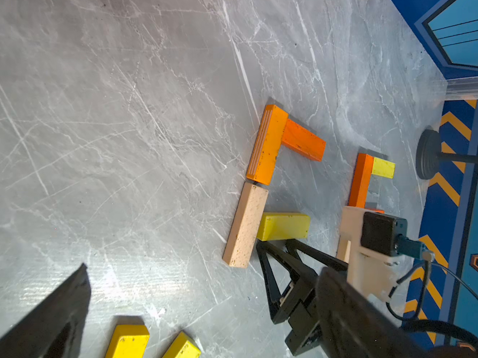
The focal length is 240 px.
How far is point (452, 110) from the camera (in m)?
0.68
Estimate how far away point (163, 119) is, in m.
0.23
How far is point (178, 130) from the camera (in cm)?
23.7
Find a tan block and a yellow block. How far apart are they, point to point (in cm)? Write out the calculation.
Tan block: pixel (245, 224), depth ≈ 27.5 cm
Yellow block: pixel (283, 227), depth ≈ 31.3 cm
Offset across the image ≈ 5.7 cm
Depth offset = 31.3 − 27.5 = 3.8 cm
Total distance = √(offset across the image² + depth offset²) = √(5.7² + 3.8²) = 6.9 cm
